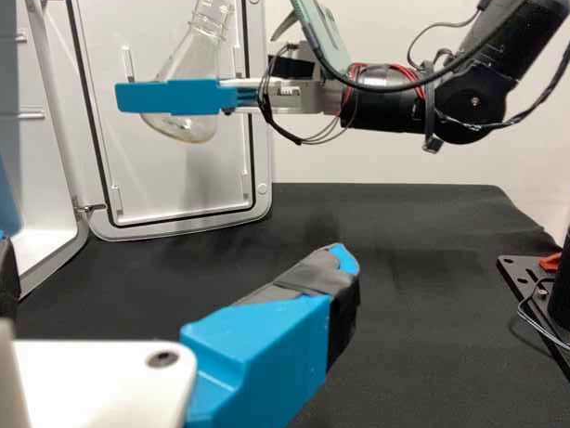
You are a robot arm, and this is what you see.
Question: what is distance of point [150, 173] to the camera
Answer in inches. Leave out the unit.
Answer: 23.0

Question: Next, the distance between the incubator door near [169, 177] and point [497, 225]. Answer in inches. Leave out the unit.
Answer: 19.1

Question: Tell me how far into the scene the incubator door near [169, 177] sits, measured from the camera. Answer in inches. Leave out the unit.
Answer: 23.4

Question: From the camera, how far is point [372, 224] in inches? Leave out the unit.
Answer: 25.1

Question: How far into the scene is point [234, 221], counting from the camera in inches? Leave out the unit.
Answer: 25.2

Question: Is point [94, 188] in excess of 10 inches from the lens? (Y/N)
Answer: Y

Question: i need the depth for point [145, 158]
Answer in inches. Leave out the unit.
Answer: 22.6

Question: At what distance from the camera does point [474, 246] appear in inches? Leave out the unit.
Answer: 22.1

